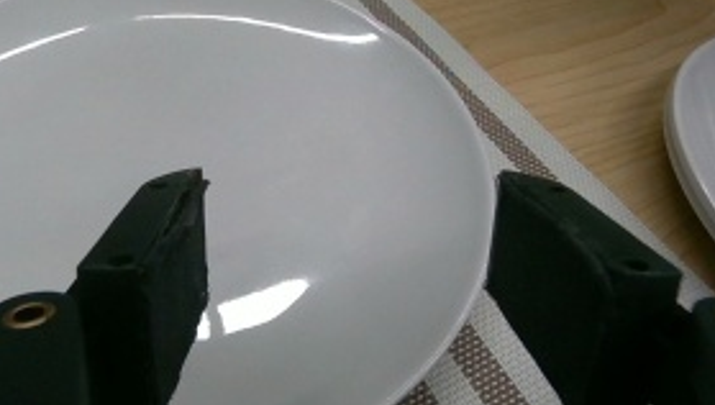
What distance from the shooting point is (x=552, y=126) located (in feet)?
0.77

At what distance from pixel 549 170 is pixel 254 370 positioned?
0.14 m

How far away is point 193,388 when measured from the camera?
135mm

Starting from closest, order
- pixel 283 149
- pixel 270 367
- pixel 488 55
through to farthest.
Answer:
pixel 270 367
pixel 283 149
pixel 488 55

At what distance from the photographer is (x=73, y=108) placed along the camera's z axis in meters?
0.19

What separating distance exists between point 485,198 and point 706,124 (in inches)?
4.18

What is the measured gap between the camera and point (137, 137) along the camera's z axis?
7.29 inches

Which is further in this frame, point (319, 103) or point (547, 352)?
point (319, 103)

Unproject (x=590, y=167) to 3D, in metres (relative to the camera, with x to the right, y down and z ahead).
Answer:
(0.088, -0.014, 0.224)

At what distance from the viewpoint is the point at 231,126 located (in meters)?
0.20

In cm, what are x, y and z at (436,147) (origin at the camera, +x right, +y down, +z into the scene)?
(2.7, -1.9, 19.7)

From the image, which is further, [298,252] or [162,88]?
[162,88]

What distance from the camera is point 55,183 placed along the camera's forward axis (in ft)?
0.55

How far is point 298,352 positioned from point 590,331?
0.283 ft

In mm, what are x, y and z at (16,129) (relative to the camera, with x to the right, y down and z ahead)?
(-116, -25, 177)

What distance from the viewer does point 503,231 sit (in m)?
0.10

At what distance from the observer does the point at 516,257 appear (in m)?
0.10

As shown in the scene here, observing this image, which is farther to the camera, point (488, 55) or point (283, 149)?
point (488, 55)

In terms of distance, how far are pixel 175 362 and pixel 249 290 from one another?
8.2cm

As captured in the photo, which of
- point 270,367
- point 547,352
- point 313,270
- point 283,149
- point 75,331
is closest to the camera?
point 75,331

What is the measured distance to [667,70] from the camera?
274mm

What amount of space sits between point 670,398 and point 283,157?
0.14m

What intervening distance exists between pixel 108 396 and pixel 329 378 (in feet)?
0.26
